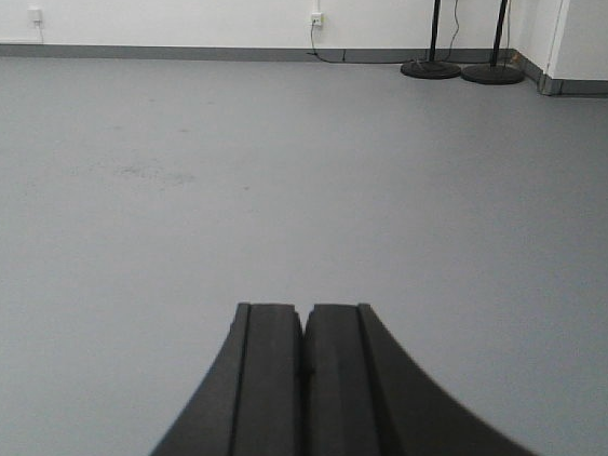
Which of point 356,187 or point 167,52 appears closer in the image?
point 356,187

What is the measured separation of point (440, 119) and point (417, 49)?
1147 mm

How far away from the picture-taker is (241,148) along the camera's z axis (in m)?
2.451

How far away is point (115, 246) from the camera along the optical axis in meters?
1.752

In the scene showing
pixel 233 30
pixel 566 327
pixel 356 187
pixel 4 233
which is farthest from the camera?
pixel 233 30

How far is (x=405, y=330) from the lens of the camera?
56.21 inches

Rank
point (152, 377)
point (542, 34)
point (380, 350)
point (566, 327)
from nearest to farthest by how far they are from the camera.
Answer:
1. point (380, 350)
2. point (152, 377)
3. point (566, 327)
4. point (542, 34)

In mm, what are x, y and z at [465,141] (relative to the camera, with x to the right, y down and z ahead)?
(767, -414, 2524)

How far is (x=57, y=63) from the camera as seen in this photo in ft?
12.270

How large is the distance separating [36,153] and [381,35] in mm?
2386

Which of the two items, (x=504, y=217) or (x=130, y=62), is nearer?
(x=504, y=217)

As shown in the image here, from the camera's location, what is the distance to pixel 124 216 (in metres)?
1.920

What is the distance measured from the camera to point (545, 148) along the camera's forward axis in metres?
2.449

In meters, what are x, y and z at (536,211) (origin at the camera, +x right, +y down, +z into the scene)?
(0.846, -0.062, 1.962)

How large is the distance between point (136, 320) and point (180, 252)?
32.6 cm

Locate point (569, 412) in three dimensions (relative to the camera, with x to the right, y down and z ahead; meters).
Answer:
(0.587, 0.407, 1.215)

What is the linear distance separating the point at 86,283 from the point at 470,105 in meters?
2.251

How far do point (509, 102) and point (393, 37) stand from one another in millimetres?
1049

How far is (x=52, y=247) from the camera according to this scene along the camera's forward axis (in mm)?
1751

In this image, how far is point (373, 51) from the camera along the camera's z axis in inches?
146.55

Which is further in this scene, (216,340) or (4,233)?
(4,233)

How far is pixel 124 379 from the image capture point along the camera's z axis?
4.197 ft

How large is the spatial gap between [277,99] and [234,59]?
0.962m
